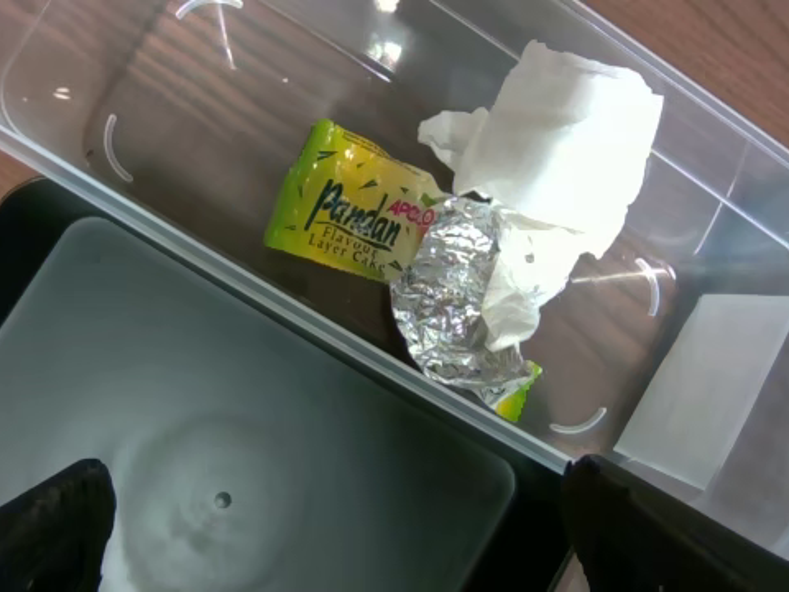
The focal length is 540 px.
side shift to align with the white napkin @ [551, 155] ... 8.0 cm to the right
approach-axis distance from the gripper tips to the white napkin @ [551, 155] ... 13.3 cm
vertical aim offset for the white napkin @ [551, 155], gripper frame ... 3.2 cm up
